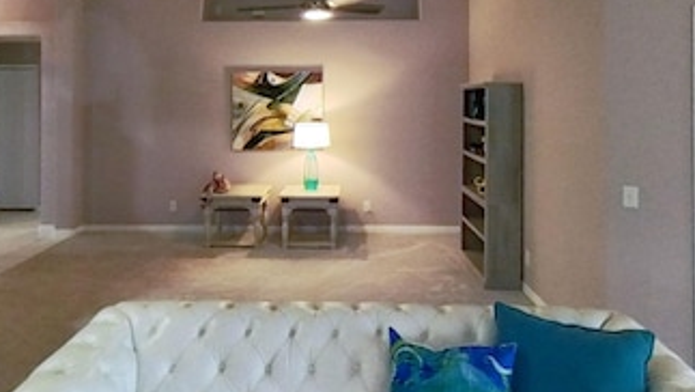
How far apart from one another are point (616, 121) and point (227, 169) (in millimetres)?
4933

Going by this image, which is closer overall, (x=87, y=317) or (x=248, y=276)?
(x=87, y=317)

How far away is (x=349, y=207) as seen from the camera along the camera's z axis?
292 inches

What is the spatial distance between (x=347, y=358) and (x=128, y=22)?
6.25m

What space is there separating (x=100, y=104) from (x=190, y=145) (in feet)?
4.04

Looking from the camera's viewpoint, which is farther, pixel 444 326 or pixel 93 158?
pixel 93 158

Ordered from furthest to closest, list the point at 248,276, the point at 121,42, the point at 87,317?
the point at 121,42
the point at 248,276
the point at 87,317

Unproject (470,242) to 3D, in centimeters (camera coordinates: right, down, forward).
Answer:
(129, 46, 641)

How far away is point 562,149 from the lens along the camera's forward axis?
4.15 metres

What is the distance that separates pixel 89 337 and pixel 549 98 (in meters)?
3.51

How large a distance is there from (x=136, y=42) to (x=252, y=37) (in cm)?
143

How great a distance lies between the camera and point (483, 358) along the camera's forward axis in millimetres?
1837

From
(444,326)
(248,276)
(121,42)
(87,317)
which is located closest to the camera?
(444,326)

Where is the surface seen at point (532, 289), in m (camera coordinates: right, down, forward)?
(1.46, 0.72, 4.86)

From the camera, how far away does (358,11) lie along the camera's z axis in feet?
15.5

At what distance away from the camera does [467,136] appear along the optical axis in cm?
624

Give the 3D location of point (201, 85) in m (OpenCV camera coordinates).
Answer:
(-1.80, -1.38, 7.17)

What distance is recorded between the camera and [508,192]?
16.7 feet

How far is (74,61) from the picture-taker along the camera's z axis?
22.5ft

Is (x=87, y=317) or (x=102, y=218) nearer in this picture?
(x=87, y=317)

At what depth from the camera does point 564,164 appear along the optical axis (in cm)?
413

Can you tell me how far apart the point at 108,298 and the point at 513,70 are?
12.9 ft

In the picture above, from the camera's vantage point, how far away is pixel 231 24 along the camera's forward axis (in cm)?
710
